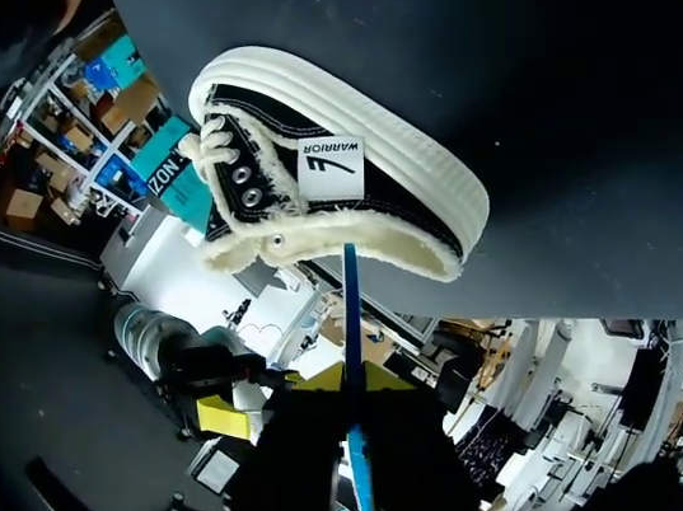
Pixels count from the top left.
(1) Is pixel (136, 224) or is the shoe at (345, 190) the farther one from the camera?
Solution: Pixel (136, 224)
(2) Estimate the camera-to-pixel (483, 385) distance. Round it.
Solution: Around 2.3m
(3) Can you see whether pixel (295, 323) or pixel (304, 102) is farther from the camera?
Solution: Pixel (295, 323)
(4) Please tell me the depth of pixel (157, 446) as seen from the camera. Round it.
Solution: Around 2.0m
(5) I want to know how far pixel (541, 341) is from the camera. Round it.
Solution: Around 1.6m
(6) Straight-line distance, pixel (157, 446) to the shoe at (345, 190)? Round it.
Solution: Around 3.8m
